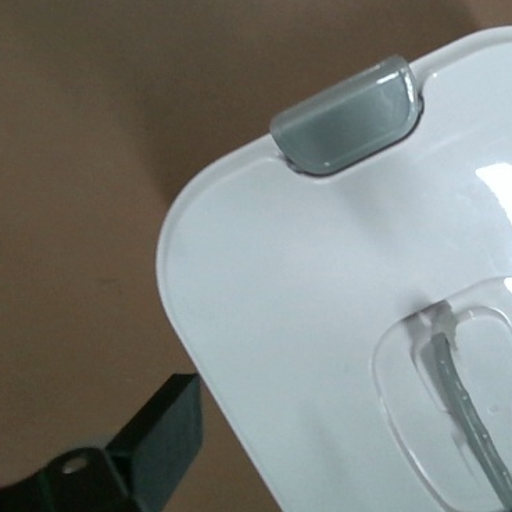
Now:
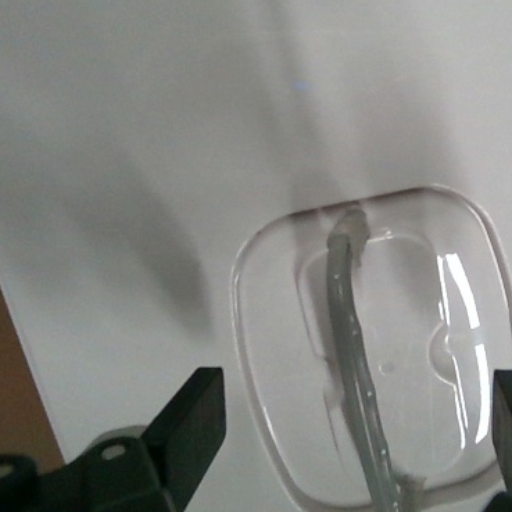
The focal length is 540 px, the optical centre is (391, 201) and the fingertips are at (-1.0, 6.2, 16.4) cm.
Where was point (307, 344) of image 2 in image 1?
[432, 405]
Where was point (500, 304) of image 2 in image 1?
out of view
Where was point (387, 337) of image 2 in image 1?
[488, 387]
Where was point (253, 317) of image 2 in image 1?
[390, 394]
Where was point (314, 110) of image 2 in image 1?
[398, 249]
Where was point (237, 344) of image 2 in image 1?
[384, 415]
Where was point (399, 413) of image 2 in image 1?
[510, 440]
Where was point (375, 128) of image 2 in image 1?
[442, 250]
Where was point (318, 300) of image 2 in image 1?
[432, 373]
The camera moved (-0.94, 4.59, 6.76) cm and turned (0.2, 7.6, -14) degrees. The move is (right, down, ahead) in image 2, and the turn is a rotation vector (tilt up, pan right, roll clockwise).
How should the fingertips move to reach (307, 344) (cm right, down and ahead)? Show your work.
In image 1: (432, 405)
Lens distortion: small
Corrected for the turn = (432, 405) rotated by (-0.2, -7.6, 14) degrees = (310, 403)
Shift in y = 403 - 344 = 59 px
Pixels from centre = 403 - 201 = 202 px
Depth = (focal length * move down - pixels from centre * move ahead) / shift = (540 * 4.59 - 202 * 6.76) / 59 = (2478.6 - 1365.52) / 59 = 1113.08 / 59 = 18.9 cm
Right of the camera = (x - centre x) * depth / focal length = (307 - 391) * 18.9 / 540 = -2.9 cm
Down from the camera = (y - centre y) * depth / focal length = (344 - 201) * 18.9 / 540 = 5.0 cm
From the fingertips = (right, down, depth) - fingertips = (-2.9, 5.0, 18.9) - (-1.0, 6.2, 16.4) = (-1.9, -1.2, 2.5) cm
Between the fingers? no
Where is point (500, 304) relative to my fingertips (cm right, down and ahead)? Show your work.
In image 1: out of view, so can't triangulate
Depth by eye ≈ 19.2 cm
Right of the camera = (x - centre x) * depth / focal length = (500 - 391) * 19.2 / 540 = 3.9 cm
Down from the camera = (y - centre y) * depth / focal length = (304 - 201) * 19.2 / 540 = 3.7 cm
From the fingertips = (right, down, depth) - fingertips = (3.9, 3.7, 19.2) - (-1.0, 6.2, 16.4) = (4.9, -2.5, 2.8) cm
Between the fingers? no
